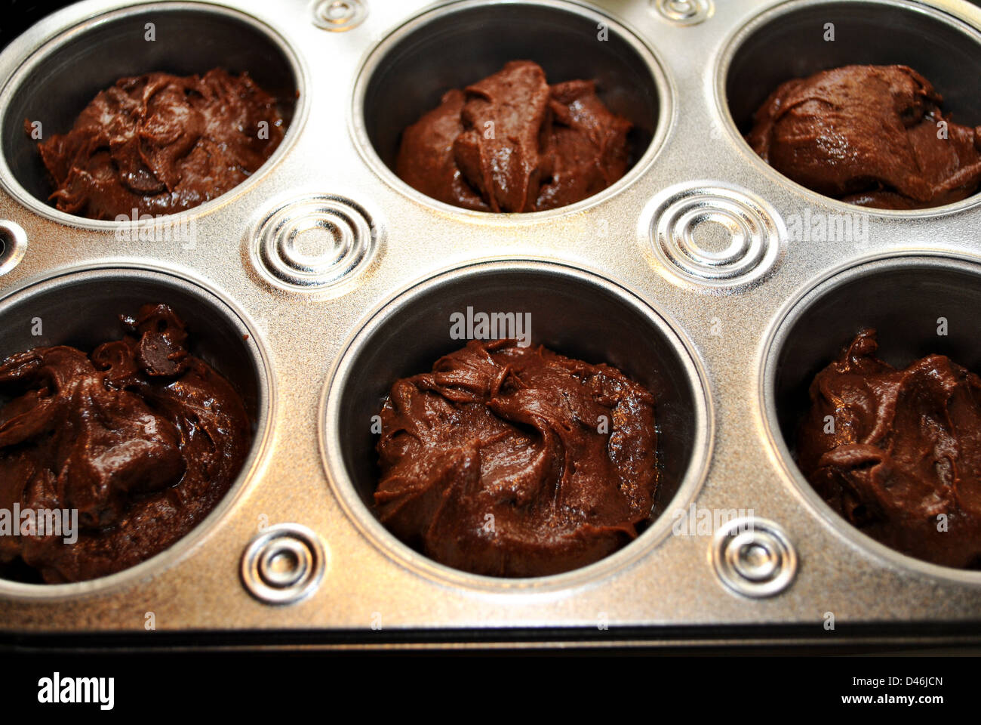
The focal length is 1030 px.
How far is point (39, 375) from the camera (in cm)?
20.7
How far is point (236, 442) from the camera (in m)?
0.204
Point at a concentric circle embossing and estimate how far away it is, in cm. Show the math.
Position in the image: (715, 234)
Opposite edges: (650, 220), (780, 248)
Span in the image = sqrt((780 - 650)^2 + (248 - 220)^2) = 133 px
True span ≈ 2.7 cm
Distance from the camera = focal length * true span / span in the image = 1030 * 2.7 / 133 = 20.9 cm
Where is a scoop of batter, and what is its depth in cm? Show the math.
Position in the image: (516, 460)
Opposite edges: (381, 462), (656, 458)
Span in the image = sqrt((656 - 381)^2 + (462 - 458)^2) = 275 px
True span ≈ 5.3 cm
Distance from the camera = focal length * true span / span in the image = 1030 * 5.3 / 275 = 19.9 cm
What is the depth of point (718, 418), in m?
0.192
